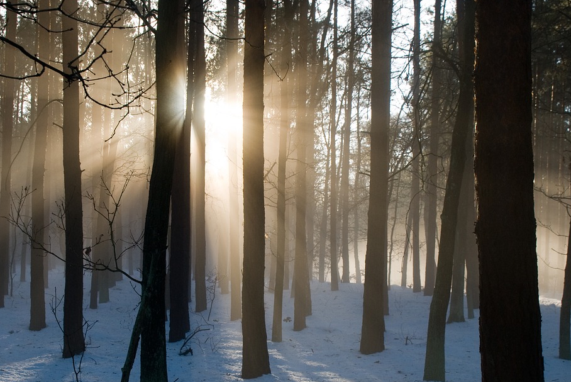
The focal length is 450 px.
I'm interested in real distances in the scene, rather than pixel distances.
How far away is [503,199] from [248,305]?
5156 millimetres

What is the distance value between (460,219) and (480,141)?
1283 centimetres

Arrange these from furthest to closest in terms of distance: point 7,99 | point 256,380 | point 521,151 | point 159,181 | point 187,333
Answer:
1. point 7,99
2. point 187,333
3. point 256,380
4. point 159,181
5. point 521,151

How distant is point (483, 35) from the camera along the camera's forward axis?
13.9 feet

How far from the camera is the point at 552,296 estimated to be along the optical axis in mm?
32180

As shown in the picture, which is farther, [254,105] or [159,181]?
[254,105]

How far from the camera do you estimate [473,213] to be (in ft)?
58.3

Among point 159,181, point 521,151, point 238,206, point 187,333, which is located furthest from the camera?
point 238,206

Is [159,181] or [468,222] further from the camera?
[468,222]

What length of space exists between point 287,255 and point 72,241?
2667 cm

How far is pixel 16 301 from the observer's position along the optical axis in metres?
17.7

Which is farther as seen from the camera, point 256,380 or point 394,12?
point 394,12

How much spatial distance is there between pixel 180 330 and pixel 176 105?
25.0 feet

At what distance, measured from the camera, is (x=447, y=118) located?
34.2 ft

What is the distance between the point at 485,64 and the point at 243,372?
6.47 metres

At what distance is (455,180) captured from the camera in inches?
343

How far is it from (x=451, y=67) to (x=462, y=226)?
8.78 m

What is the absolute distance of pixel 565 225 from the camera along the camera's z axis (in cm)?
3595

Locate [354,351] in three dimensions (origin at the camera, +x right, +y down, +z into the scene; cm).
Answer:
(190, 440, 1222)

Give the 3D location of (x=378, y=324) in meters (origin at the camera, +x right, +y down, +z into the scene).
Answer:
(2.43, 3.50, 11.75)

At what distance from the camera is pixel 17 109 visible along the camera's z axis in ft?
87.2

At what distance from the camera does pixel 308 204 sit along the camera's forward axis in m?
29.9

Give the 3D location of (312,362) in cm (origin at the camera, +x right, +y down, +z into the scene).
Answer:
(68, 429, 1105)
